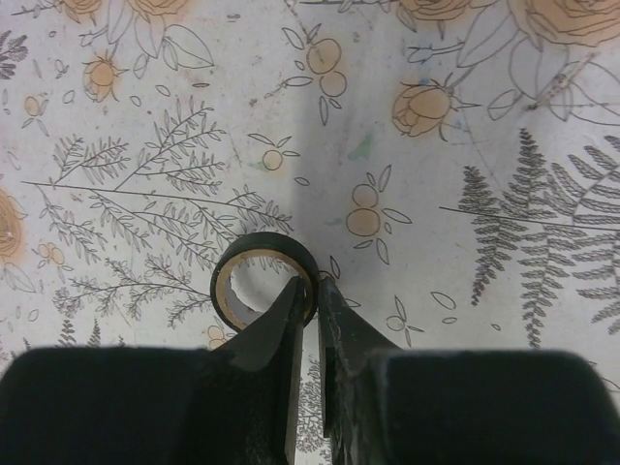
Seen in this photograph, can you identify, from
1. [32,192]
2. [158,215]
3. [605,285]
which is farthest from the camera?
[32,192]

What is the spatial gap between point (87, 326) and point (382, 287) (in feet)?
0.549

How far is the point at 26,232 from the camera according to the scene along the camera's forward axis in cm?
20.7

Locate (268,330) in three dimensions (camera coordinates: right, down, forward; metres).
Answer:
(-0.011, 0.022, 0.090)

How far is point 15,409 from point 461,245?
128 mm

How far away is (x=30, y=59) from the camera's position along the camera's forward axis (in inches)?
6.98

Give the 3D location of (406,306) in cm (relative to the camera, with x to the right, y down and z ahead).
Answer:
(3.5, 2.7, 14.5)

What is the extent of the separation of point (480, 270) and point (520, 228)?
2.0 centimetres

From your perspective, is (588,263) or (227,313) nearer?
(588,263)

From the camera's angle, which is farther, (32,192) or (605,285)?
(32,192)

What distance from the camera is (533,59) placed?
0.370 feet

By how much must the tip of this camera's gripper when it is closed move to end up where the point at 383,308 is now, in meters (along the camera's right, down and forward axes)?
(0.028, 0.009, -0.001)

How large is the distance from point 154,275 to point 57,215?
65 millimetres

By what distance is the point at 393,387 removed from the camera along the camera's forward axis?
0.031m

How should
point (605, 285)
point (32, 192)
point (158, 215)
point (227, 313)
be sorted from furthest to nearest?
point (32, 192) > point (158, 215) > point (227, 313) > point (605, 285)

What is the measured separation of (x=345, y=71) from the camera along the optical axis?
0.432 feet

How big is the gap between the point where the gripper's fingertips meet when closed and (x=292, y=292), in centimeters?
2.8

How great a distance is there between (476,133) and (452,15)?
0.122 feet

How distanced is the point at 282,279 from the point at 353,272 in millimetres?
31

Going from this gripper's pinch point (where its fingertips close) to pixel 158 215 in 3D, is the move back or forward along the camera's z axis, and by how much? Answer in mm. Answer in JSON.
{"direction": "forward", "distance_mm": 25}

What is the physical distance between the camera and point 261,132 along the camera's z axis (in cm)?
14.7

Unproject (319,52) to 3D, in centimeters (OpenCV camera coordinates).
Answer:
(0.2, -6.5, 13.3)

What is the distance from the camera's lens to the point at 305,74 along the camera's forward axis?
0.447 ft

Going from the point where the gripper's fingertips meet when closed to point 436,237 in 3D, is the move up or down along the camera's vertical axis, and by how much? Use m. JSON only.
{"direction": "up", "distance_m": 0.018}

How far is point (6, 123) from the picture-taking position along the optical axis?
0.632ft

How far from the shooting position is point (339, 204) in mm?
144
